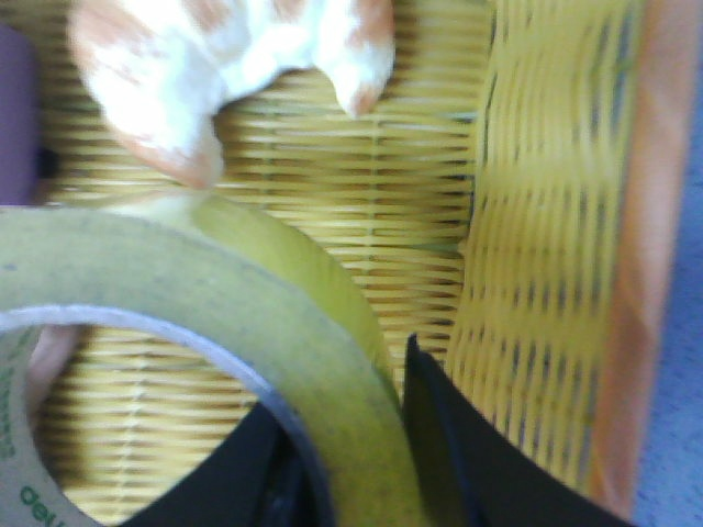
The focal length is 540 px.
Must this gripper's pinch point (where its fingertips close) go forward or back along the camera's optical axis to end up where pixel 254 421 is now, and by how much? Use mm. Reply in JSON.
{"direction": "back", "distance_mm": 29}

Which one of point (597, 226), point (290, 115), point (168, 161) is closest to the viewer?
point (597, 226)

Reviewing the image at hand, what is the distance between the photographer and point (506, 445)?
0.257ft

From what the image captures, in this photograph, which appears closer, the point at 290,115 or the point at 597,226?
the point at 597,226

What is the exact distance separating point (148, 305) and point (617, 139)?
121 mm

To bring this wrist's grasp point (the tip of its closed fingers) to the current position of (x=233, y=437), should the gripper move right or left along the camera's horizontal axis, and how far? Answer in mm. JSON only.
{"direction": "left", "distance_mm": 21}

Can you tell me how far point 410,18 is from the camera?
195 millimetres

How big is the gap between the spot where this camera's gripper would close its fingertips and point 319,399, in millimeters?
39

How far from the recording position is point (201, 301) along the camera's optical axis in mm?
74

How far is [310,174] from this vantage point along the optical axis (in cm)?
20.1

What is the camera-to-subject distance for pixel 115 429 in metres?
0.20

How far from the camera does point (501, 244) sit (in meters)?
0.18

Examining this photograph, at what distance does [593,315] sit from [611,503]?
4.9 centimetres

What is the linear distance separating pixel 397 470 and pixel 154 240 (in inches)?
1.99

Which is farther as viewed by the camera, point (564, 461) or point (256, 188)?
point (256, 188)

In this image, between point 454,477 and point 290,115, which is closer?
point 454,477

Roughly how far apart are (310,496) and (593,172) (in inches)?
4.37

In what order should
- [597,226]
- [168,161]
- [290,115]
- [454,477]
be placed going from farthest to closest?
[290,115] → [168,161] → [597,226] → [454,477]

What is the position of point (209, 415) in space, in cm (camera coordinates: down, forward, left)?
(6.2, 20.5, 5.2)

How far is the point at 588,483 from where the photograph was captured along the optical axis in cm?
14.7

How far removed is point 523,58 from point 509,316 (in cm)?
8.3

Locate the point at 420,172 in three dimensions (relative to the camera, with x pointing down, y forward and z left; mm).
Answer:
(-29, 200, -27)

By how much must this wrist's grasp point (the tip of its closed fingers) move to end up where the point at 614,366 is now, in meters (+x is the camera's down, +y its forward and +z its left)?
(-0.002, 0.024, -0.066)

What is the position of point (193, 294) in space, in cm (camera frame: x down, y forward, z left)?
(0.6, 7.4, 2.1)

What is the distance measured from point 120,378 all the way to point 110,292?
0.15 metres

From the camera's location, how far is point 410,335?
197 millimetres

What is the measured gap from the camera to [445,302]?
0.657 feet
